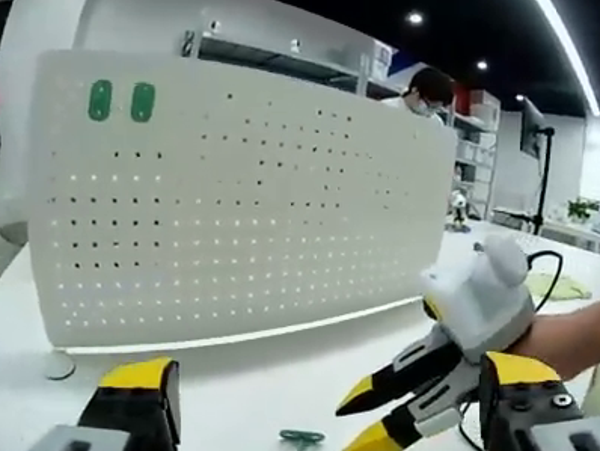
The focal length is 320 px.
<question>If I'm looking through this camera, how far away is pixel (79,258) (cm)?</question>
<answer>About 31.0 centimeters.</answer>
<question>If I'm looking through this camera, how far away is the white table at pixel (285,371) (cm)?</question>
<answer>About 38.8 centimeters.</answer>
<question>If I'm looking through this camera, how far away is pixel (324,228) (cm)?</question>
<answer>About 47.3 centimeters.</answer>
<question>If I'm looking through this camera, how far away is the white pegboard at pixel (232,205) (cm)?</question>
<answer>About 39.4 centimeters.</answer>
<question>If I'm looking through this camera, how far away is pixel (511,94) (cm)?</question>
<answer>About 444.6 centimeters.</answer>
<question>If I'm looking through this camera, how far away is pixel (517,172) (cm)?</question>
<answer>About 446.2 centimeters.</answer>
